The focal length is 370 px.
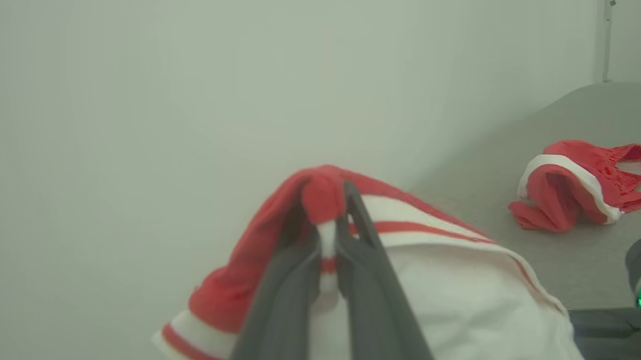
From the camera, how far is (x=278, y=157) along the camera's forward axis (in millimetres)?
622

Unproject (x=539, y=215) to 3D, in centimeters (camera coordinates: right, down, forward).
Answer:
(27.5, 4.5, 45.7)

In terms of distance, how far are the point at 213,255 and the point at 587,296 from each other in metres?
0.500

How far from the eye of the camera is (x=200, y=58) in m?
0.495

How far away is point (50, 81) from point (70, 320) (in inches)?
12.22

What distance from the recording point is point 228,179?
0.579m

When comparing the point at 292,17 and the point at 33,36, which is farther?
the point at 292,17

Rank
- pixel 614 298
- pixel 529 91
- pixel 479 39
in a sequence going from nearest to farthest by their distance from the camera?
pixel 614 298, pixel 479 39, pixel 529 91

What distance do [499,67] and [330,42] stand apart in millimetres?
571

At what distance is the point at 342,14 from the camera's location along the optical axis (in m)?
0.606

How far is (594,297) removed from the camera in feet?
1.231

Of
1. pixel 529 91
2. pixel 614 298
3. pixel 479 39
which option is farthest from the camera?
pixel 529 91

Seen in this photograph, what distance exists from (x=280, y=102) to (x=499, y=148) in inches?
17.95

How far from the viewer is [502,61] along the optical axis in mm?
944

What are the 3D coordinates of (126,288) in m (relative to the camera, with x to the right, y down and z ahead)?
(-0.271, 0.151, 0.534)

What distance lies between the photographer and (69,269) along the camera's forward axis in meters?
0.481

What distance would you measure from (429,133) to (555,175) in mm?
441

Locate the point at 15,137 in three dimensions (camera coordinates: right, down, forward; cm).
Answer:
(-33.8, -4.7, 40.3)

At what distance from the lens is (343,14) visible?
0.608 meters

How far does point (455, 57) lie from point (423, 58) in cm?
10.9

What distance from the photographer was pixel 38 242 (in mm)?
450

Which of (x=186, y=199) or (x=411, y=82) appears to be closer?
(x=186, y=199)

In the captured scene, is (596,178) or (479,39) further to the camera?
(479,39)
